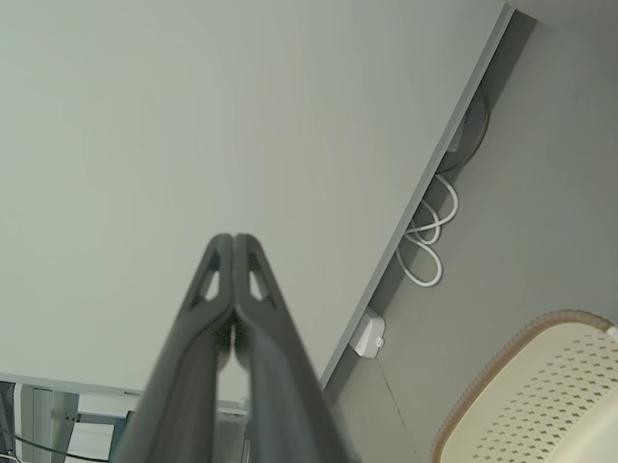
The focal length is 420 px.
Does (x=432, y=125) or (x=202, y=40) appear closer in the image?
(x=202, y=40)

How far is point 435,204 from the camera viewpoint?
0.84 m

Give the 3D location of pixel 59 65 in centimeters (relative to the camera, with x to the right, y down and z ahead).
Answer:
(-34.6, -23.4, 52.1)

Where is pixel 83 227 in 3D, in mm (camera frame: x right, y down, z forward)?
(-380, -6, 646)

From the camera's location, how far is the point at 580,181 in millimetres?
583

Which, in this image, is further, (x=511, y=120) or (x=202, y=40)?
(x=511, y=120)

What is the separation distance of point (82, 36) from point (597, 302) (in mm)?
729

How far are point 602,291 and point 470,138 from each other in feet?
1.13

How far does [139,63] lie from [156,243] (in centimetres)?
30.0

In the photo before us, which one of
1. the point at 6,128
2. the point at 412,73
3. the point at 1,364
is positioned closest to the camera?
the point at 6,128

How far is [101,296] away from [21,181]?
0.25 meters

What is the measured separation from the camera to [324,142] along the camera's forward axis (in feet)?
2.22

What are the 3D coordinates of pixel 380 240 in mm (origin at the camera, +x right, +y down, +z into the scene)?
(128, 16, 801)

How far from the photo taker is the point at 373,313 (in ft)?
3.10

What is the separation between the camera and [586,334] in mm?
418

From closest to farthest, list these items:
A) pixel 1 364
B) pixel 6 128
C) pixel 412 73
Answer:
pixel 6 128 → pixel 412 73 → pixel 1 364

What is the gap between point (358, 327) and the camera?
936 mm

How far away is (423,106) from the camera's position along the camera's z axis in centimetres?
68.9

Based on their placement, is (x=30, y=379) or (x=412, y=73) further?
(x=30, y=379)

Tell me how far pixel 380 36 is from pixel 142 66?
1.140ft

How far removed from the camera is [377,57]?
0.63 meters

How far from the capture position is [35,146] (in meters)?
0.56

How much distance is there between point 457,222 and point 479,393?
369 millimetres
